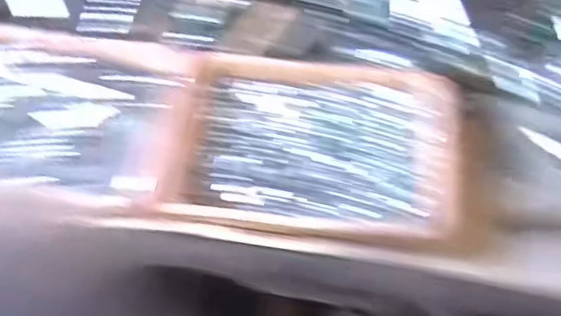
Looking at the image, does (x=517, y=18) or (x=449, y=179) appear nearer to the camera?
(x=449, y=179)

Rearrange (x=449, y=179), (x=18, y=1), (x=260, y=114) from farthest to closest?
1. (x=18, y=1)
2. (x=260, y=114)
3. (x=449, y=179)

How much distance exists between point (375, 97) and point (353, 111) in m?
0.023

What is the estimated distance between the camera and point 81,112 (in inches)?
17.40

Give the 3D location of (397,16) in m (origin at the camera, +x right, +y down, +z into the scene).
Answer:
(0.100, -0.121, 0.447)

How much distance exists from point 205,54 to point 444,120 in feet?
0.644

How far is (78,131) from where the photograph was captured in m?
0.438

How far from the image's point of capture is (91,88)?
0.445 m

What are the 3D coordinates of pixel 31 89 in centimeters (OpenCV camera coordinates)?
(-20.1, -5.6, 44.6)

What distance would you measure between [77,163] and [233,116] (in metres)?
0.128

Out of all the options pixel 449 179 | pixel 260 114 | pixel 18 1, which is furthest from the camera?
pixel 18 1

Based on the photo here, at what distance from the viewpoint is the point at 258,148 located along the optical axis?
0.407 meters

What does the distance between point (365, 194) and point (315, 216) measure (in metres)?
0.040

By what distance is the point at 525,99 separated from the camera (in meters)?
0.428

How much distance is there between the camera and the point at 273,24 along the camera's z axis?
45.0cm

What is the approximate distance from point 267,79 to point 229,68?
1.26 inches

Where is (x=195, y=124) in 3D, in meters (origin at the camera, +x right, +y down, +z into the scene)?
(-0.064, -0.026, 0.409)

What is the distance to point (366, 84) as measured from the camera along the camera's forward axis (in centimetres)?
42.9

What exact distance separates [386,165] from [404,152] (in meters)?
0.018

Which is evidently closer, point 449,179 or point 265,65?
point 449,179

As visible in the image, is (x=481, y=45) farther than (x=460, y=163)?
Yes

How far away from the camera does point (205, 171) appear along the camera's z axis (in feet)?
1.288

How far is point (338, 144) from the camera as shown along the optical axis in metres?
0.408
